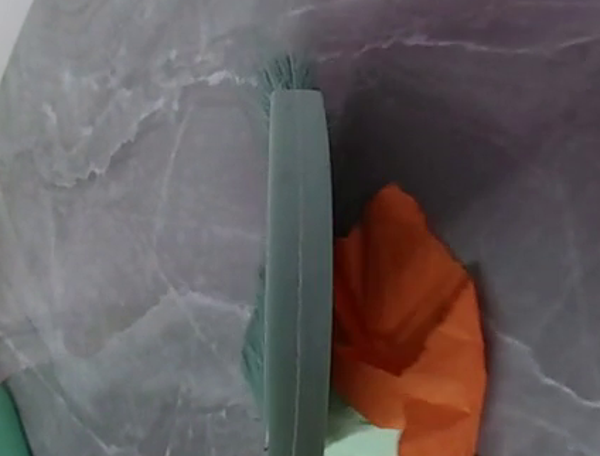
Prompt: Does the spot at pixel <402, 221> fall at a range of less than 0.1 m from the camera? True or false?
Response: False.

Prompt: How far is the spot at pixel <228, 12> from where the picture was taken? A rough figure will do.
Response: 0.21 m.

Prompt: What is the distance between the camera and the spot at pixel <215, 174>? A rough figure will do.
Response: 0.23 m.

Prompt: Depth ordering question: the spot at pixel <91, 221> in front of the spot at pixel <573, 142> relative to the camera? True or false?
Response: False.

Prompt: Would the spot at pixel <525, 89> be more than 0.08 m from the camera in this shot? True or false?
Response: True.

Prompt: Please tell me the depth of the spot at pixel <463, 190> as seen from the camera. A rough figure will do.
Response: 0.15 m.

